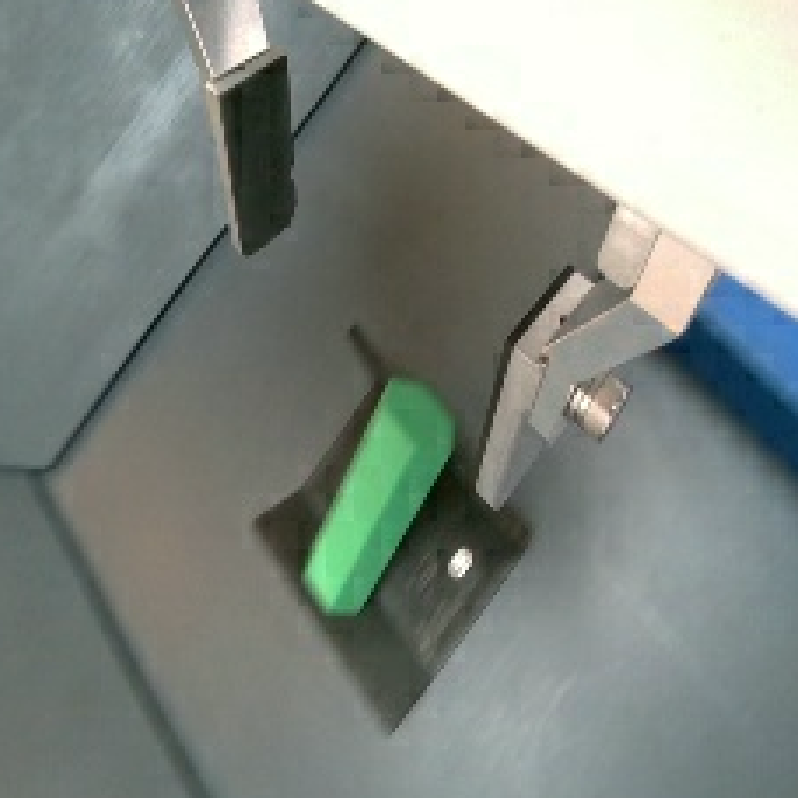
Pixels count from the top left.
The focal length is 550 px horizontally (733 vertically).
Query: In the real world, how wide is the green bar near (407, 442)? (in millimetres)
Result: 39 millimetres
